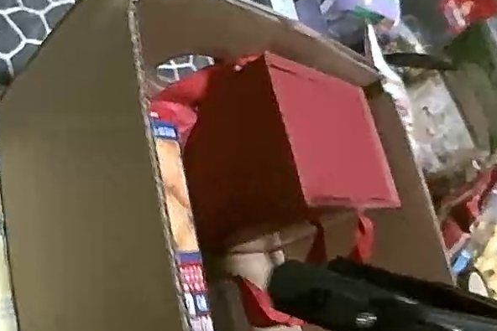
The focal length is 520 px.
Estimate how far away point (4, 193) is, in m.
0.280
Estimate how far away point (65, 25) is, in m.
0.238
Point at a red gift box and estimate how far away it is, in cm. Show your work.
Location: (284, 145)
Edges: (259, 56), (300, 222)
Size in the image = √((300 − 259)² + (222 − 56)²) = 171 px
Real size ≈ 10.0 cm
Distance from the camera = focal length × real size ÷ size in the image = 520 × 10.0 ÷ 171 = 30.4 cm
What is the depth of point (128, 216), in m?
0.188
